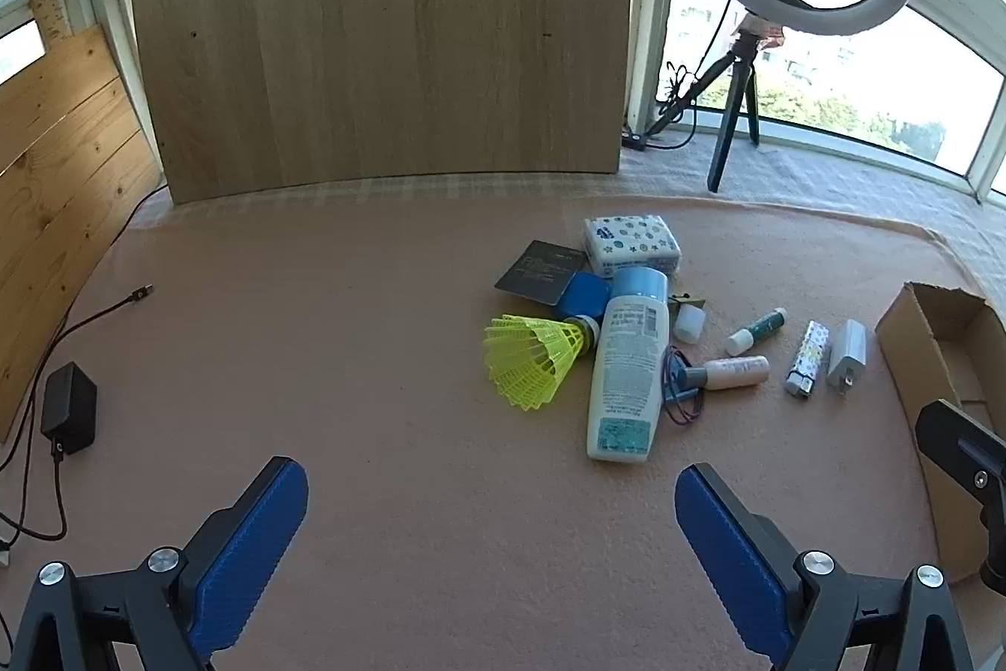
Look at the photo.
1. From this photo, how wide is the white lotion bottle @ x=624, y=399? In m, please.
0.044
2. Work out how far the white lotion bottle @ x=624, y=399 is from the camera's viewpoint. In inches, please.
10.8
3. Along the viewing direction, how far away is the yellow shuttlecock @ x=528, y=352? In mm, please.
290
